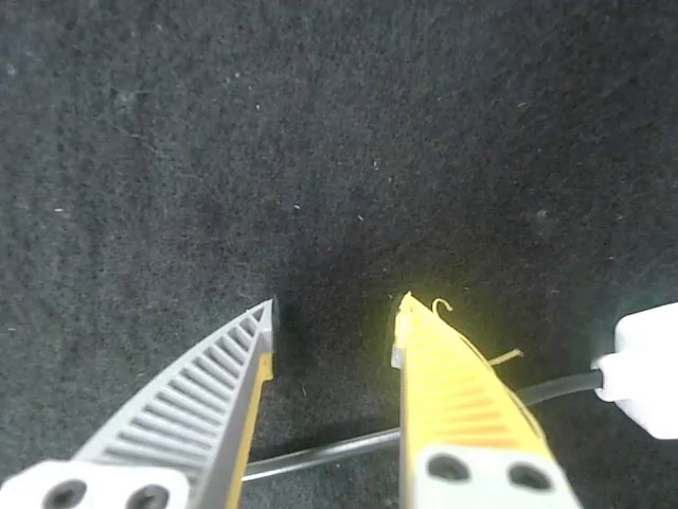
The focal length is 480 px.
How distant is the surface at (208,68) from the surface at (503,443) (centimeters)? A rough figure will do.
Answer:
Around 10 cm, point to point.
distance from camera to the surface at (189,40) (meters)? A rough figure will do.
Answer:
It's roughly 0.11 m from the lens.
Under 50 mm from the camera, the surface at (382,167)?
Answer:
no
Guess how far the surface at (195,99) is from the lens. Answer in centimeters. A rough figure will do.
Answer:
I'd say 12 cm.
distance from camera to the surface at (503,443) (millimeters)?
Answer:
The depth is 78 mm.
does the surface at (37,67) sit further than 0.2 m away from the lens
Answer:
no
